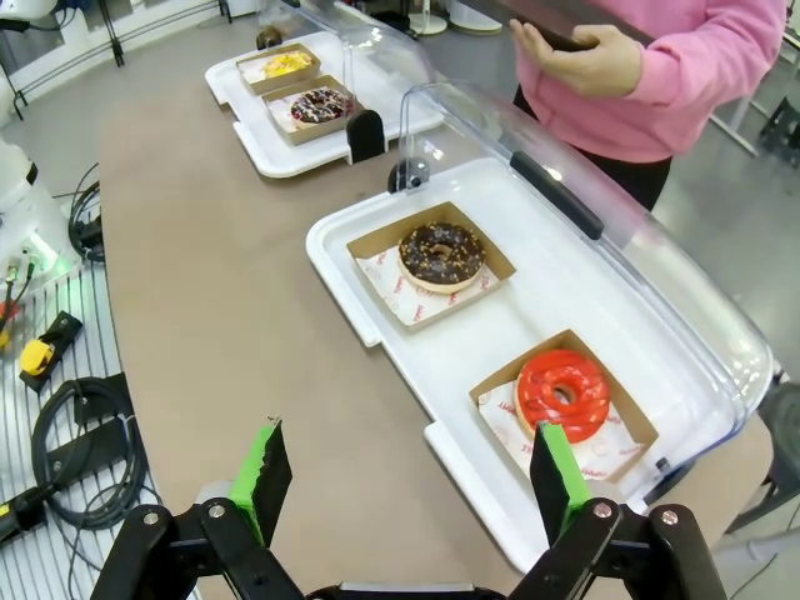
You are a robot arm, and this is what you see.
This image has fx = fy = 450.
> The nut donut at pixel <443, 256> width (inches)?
3.6 in
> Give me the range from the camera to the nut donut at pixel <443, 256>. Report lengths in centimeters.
49.1 cm
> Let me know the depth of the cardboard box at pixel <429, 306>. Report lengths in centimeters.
48.3 cm
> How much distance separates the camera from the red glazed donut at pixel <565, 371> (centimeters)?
40.2 cm
